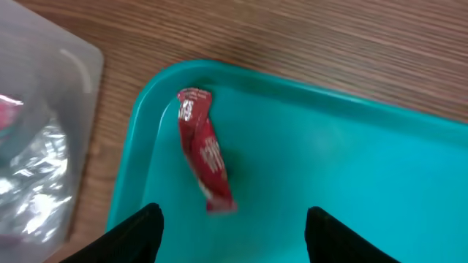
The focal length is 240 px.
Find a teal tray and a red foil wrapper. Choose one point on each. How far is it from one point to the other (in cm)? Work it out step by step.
Teal tray: at (351, 161), depth ~ 16.3 cm
Red foil wrapper: at (205, 149), depth ~ 15.8 cm
Offset across the image ~ 10.0 cm
Depth offset = 16.3 - 15.8 = 0.5 cm
Total distance = sqrt(offset across the image**2 + depth offset**2) = sqrt(10.0**2 + 0.5**2) = 10.0 cm
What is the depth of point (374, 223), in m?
0.164
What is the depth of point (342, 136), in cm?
16.3
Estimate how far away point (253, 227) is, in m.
0.173
